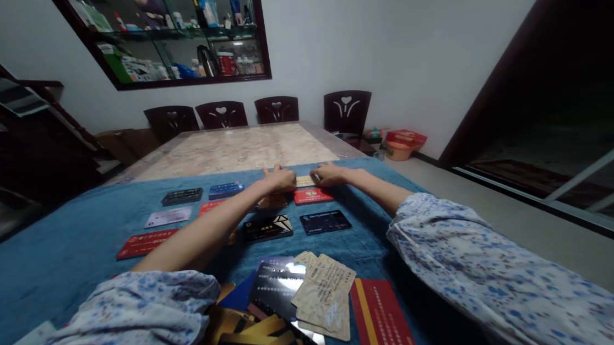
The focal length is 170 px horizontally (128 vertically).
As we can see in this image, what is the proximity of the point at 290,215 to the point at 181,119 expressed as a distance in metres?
1.769

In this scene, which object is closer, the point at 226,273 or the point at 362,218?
the point at 226,273

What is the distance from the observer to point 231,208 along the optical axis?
224mm

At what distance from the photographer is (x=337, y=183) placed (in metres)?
0.379

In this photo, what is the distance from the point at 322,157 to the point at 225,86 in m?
1.474

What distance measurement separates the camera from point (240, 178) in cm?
48.6

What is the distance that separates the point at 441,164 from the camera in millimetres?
1975

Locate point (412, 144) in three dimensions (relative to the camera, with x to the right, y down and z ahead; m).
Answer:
(1.118, -0.396, 2.019)

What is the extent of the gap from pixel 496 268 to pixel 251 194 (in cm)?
26.9

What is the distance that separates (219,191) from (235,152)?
1.171 ft

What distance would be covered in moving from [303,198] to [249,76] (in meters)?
1.718

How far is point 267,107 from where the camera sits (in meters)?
1.602

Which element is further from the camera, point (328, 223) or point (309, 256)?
point (328, 223)

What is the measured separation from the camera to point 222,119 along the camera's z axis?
5.068ft

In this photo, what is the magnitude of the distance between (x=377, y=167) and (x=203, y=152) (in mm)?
714

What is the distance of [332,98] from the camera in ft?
5.326

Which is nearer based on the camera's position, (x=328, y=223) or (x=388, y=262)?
(x=388, y=262)

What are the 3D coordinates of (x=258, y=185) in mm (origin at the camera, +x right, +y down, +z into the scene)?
(-88, 32, 303)

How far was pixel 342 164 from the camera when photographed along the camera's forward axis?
57.7 centimetres

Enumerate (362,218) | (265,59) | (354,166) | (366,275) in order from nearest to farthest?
(366,275) < (362,218) < (354,166) < (265,59)

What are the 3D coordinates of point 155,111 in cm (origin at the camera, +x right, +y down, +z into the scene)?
(-137.8, -73.8, 140.9)

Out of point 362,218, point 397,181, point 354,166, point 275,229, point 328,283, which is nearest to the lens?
point 328,283

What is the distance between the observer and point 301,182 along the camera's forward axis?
468 millimetres
